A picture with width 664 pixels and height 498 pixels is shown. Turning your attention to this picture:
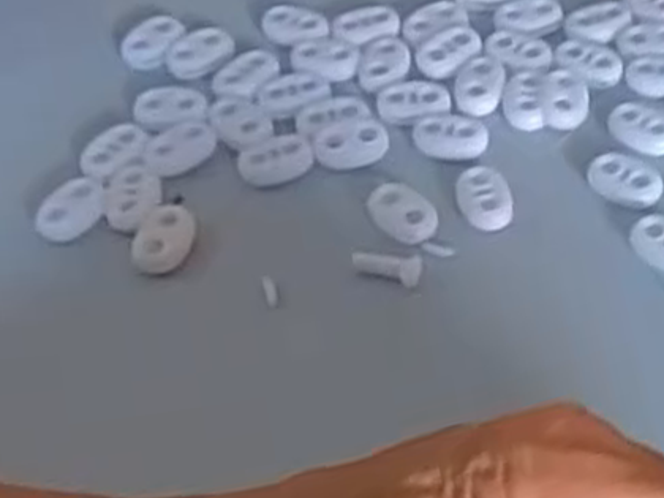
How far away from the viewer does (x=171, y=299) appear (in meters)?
0.355

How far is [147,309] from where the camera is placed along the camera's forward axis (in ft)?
1.170

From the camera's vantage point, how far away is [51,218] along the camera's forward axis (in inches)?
14.47

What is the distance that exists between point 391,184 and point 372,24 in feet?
0.230

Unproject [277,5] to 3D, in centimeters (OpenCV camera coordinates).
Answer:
(-1.7, -7.9, 41.8)

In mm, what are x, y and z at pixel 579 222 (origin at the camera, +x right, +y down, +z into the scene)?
(70, -8, 349)

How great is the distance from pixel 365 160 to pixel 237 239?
0.045 metres

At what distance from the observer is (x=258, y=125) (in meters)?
0.383

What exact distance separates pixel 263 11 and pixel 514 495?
244 millimetres

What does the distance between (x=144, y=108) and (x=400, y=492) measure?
203mm

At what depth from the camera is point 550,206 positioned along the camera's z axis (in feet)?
1.162

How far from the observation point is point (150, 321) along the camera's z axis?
355 millimetres

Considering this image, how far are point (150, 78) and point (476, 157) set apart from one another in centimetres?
10.8

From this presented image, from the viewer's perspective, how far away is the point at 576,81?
0.380m

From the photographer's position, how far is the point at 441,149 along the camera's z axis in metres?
0.371

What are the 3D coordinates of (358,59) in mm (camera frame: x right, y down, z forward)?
(9, -59, 398)

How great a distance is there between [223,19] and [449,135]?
0.093 meters

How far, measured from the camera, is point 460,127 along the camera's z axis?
372 millimetres
